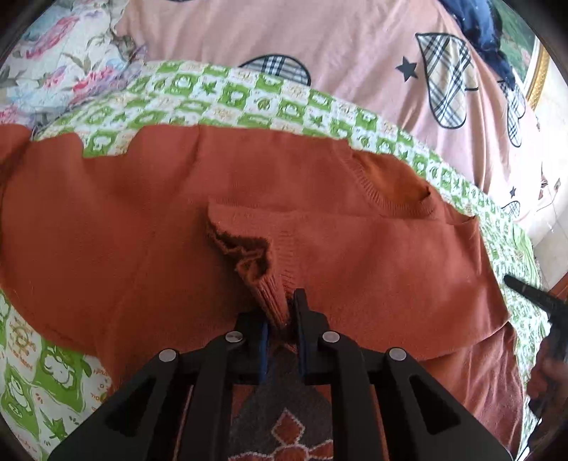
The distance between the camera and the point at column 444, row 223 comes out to 23 centimeters.
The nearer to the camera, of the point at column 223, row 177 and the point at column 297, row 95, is the point at column 223, row 177.
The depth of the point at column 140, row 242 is 11 centimeters.
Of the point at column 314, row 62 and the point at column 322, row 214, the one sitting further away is the point at column 314, row 62.
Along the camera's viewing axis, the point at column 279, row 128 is 25 centimeters out.
